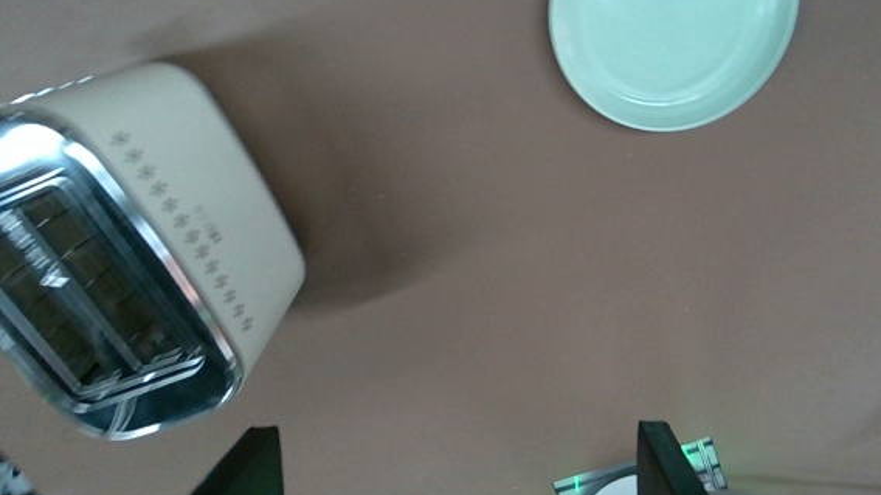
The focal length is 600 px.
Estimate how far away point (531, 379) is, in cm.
66.0
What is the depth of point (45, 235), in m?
0.391
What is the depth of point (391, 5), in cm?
50.6
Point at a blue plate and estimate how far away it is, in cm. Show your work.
Pixel: (673, 5)
Edges: (549, 1), (798, 1)
Size in pixels = 798 - 549 = 249 px
Physical size ≈ 20.3 cm
Distance from the camera = focal length · physical size / size in pixels = 600 · 20.3 / 249 = 48.9 cm
